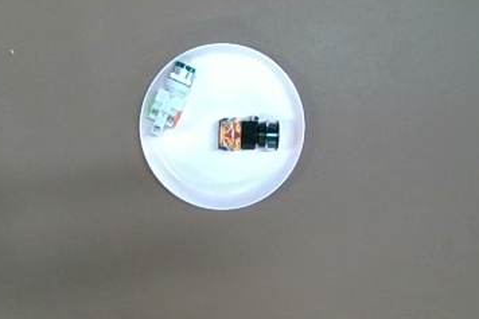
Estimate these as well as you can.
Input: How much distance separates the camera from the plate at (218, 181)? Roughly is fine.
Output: Approx. 61cm
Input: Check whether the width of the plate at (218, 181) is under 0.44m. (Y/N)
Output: Y
